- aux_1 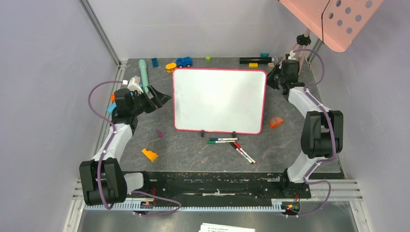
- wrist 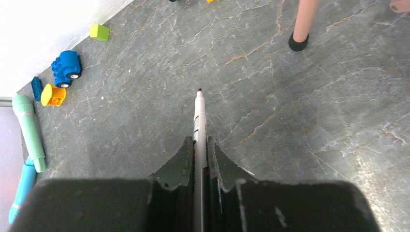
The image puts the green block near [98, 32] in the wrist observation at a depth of 40.5 centimeters.
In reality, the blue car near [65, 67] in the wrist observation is 6.2 centimeters wide.
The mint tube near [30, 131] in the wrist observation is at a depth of 57.4 centimeters.
